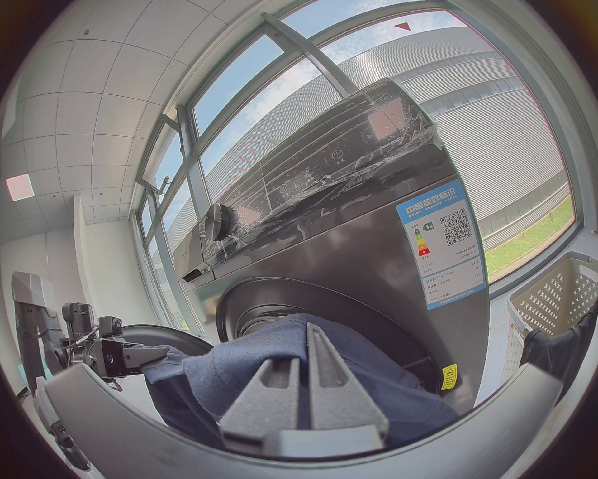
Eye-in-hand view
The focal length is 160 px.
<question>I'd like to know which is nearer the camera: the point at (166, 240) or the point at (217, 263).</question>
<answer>point at (217, 263)</answer>
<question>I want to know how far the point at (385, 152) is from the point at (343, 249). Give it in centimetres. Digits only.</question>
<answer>9.9</answer>
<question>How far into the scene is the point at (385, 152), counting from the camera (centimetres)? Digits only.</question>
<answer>11.8</answer>
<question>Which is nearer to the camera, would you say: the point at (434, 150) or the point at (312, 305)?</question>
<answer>point at (434, 150)</answer>
